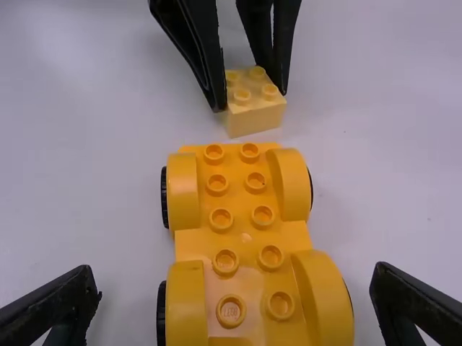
How far should the end effector advance along its axis to be level with the yellow block at (255, 109)?
A. 8 centimeters
B. 4 centimeters
C. 2 centimeters
Answer: A
Gripper needs to go left or right to reach the yellow block at (255, 109)?
A. left
B. right
Answer: B
